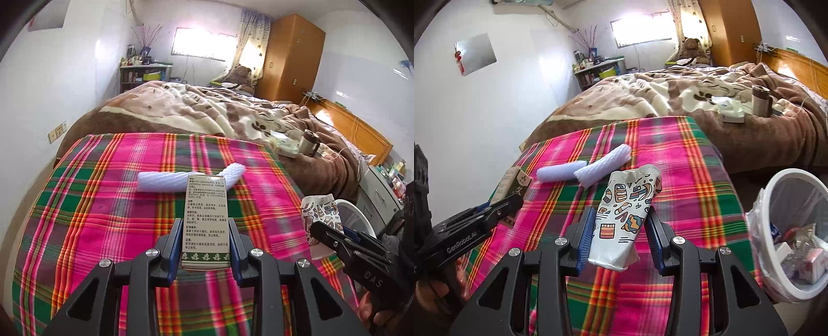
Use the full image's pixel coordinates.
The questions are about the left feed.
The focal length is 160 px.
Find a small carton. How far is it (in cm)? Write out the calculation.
Location: (206, 222)
Edge pixels: (184, 221), (228, 221)
Size in pixels = 228 - 184 = 44 px
Actual size ≈ 2.9 cm
Distance = focal length · actual size / size in pixels = 160 · 2.9 / 44 = 10.5 cm
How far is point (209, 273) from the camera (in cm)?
17.7
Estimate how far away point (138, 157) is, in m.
0.317
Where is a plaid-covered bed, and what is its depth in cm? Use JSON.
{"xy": [103, 220], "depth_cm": 19.6}
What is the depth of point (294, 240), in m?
0.230
